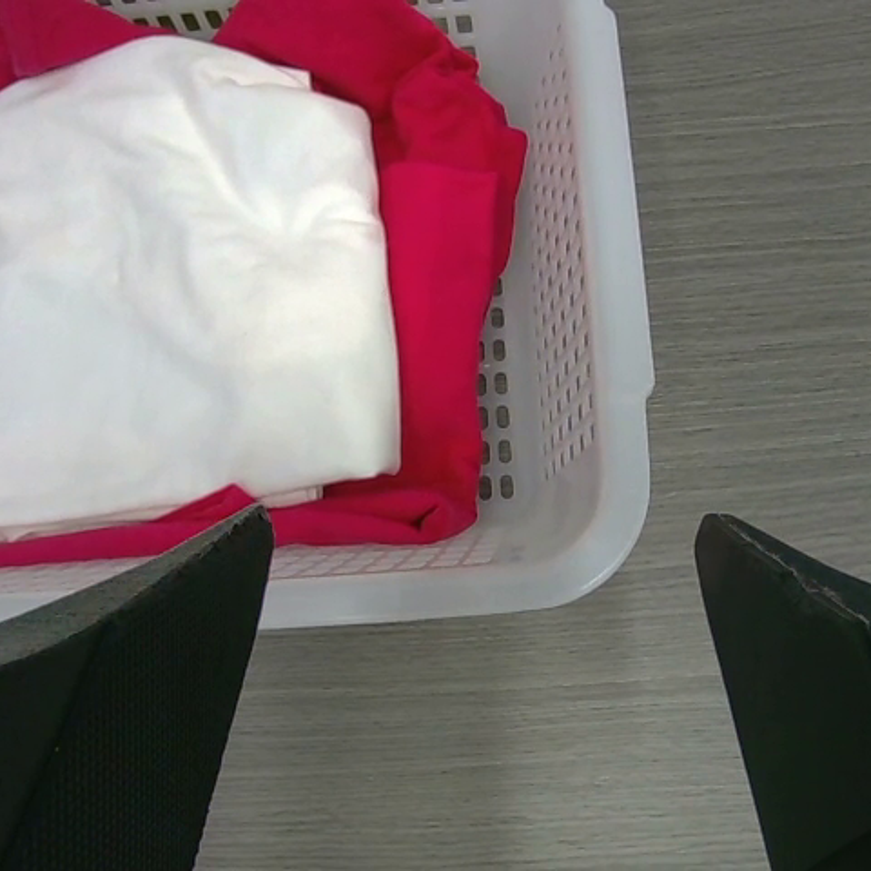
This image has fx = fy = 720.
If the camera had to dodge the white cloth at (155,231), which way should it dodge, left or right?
right

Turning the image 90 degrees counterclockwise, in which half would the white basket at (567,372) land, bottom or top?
top

